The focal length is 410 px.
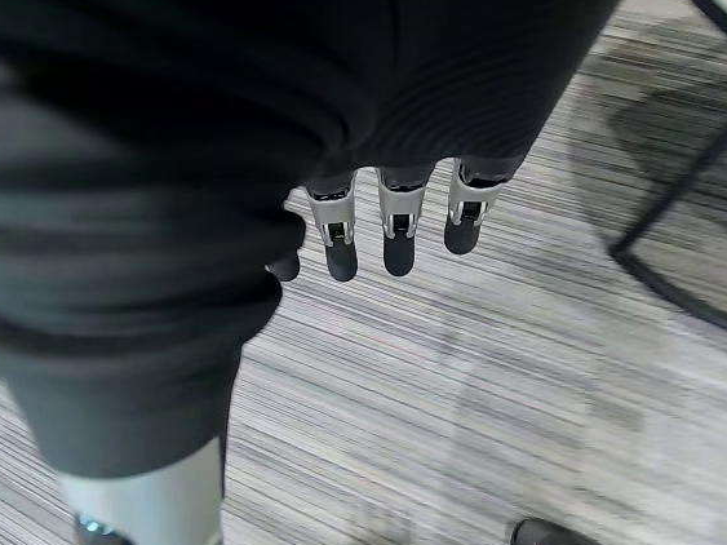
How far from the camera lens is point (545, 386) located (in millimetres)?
576

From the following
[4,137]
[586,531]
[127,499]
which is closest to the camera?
[4,137]

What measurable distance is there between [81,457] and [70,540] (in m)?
0.758

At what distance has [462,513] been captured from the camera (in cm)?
54.1

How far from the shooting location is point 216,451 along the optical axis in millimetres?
74

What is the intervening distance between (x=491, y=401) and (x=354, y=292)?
0.261 m

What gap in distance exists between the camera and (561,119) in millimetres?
684

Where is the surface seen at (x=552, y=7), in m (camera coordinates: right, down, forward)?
(0.028, -0.040, 0.064)

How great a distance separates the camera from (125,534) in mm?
66

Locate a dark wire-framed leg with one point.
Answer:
(690, 174)

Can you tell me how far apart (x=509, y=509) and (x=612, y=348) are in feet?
0.876

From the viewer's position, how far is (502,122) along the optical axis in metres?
0.091

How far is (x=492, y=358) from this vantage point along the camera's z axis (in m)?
0.597

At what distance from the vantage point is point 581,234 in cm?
63.1

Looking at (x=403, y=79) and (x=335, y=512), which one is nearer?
(x=403, y=79)

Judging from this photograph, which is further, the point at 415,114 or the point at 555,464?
the point at 555,464

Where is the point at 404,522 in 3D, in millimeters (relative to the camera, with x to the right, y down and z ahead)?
(57, 344, 546)

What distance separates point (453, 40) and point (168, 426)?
7.4cm
